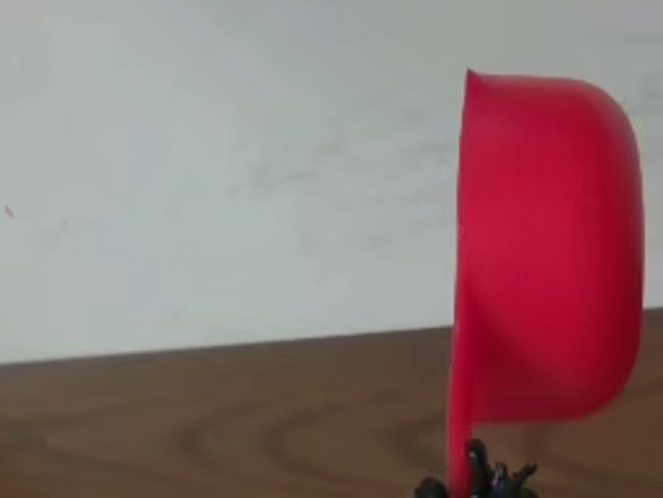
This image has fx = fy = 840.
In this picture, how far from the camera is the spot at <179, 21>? Looks like 545 mm.
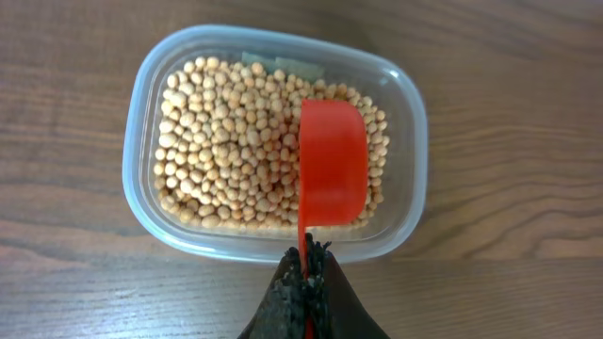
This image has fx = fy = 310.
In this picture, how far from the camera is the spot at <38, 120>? Looks like 197 mm.
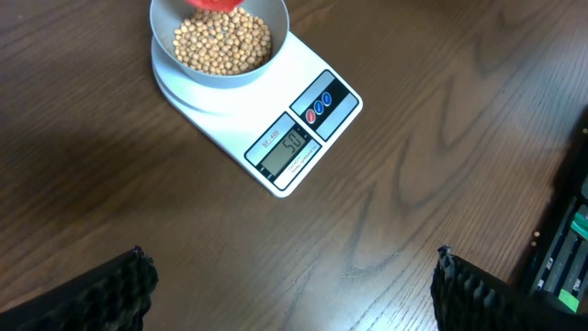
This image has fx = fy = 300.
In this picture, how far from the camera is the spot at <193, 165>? Looks like 309 mm.
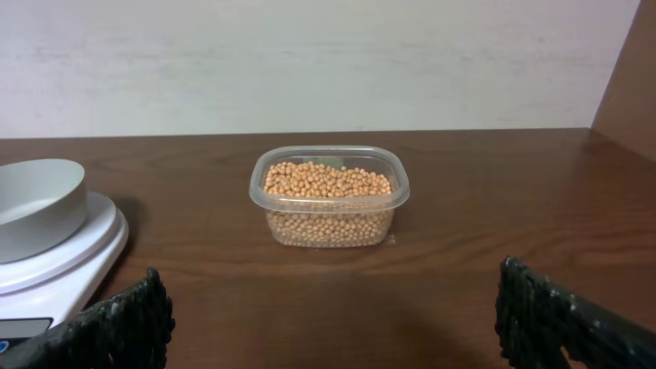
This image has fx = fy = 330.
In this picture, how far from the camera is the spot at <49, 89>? Looks like 556 mm.
